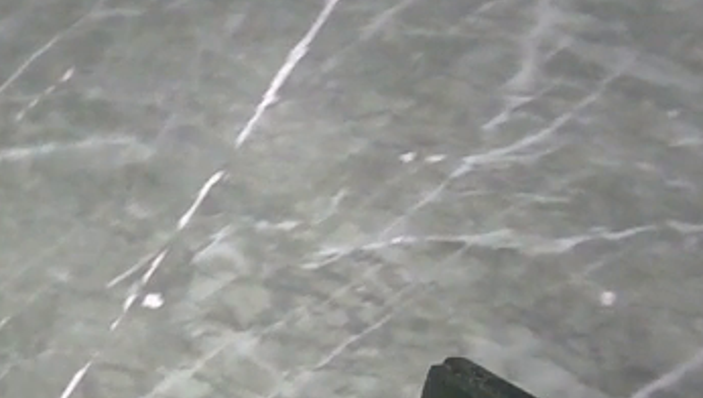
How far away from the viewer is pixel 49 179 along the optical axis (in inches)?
15.77

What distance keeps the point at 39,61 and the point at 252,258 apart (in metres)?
0.160

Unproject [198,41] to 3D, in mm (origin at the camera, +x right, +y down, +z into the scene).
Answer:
(-72, -73, 412)

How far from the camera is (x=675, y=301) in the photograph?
13.01 inches

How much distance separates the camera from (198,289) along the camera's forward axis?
1.199ft

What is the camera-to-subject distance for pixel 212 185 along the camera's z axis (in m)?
0.383

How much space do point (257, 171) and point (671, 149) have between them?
160 mm

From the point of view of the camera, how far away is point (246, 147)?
1.268 ft

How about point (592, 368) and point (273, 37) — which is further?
point (273, 37)

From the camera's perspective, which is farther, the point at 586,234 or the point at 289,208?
the point at 289,208

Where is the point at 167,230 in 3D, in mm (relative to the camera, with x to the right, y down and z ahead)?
(-81, 14, 379)

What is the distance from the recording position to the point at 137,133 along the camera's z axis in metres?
0.400

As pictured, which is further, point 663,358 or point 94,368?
point 94,368

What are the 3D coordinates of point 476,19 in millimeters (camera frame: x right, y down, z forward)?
(49, -74, 388)

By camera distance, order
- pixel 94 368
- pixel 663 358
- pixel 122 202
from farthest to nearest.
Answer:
pixel 122 202 → pixel 94 368 → pixel 663 358

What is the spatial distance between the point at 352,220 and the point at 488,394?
9.62 inches

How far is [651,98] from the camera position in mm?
360

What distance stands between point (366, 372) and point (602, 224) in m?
0.102

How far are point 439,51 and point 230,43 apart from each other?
95mm

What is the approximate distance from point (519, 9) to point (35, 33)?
0.232m

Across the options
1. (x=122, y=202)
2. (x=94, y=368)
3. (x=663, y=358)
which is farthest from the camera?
(x=122, y=202)

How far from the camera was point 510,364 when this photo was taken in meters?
0.332

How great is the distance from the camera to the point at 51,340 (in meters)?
0.369
